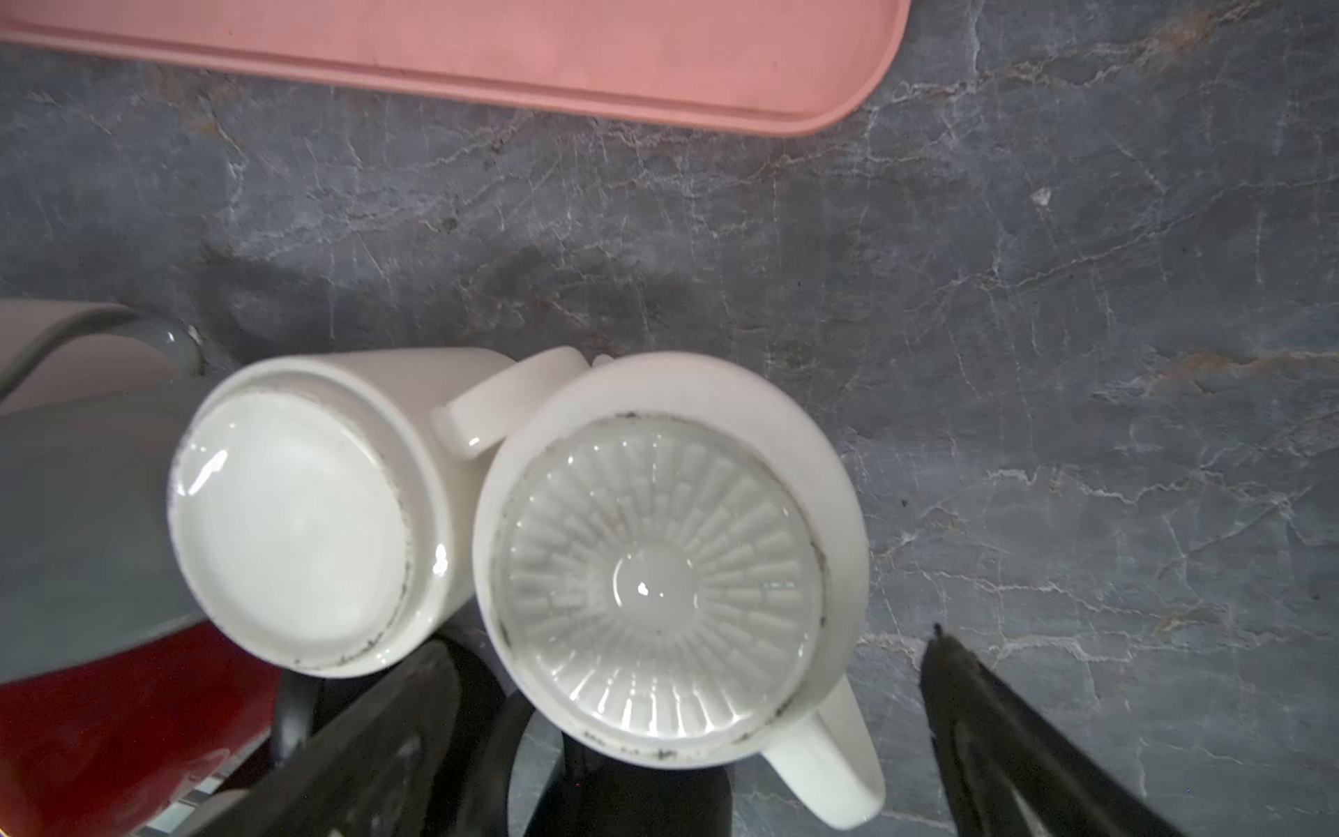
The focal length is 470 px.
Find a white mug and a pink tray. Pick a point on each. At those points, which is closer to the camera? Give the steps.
White mug: pixel (671, 547), depth: about 8.9 cm
Pink tray: pixel (727, 65), depth: about 16.5 cm
Compare the depths: 8.9 < 16.5
Answer: white mug
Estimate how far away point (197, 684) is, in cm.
19.6
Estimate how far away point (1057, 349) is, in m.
0.165
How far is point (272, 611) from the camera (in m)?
0.123
